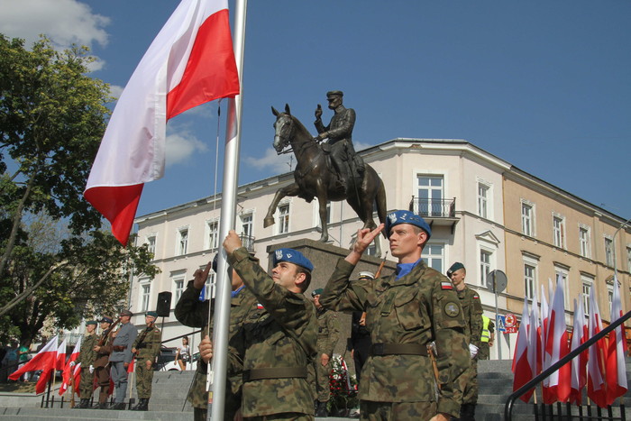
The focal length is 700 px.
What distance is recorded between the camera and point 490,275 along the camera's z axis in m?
16.7

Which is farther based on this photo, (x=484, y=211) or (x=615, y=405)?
(x=484, y=211)

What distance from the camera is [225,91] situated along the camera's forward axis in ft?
16.2

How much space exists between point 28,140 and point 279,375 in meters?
23.3

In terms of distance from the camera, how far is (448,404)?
3.98m

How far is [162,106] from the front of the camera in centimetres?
500

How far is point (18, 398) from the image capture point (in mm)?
16750

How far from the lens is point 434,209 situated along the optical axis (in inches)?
1481

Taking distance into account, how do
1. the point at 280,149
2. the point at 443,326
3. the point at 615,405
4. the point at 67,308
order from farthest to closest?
1. the point at 67,308
2. the point at 280,149
3. the point at 615,405
4. the point at 443,326

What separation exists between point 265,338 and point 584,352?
4507 mm

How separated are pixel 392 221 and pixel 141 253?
24753mm

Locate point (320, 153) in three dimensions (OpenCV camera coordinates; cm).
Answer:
(9, -102, 1263)

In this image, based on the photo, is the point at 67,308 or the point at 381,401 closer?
the point at 381,401

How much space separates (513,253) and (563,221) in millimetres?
6756

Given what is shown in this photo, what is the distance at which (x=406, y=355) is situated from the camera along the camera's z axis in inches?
172

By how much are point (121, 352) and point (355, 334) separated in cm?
587

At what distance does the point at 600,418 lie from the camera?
22.0 ft

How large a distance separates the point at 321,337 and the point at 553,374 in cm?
344

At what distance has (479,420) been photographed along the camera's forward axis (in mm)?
8492

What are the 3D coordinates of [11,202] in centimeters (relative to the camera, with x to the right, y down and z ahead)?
(-1086, -29, 2517)

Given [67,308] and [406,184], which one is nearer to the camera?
[67,308]

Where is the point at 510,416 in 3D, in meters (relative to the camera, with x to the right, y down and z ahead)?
(1.51, 1.60, 5.45)

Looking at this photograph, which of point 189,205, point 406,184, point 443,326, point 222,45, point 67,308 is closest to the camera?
point 443,326
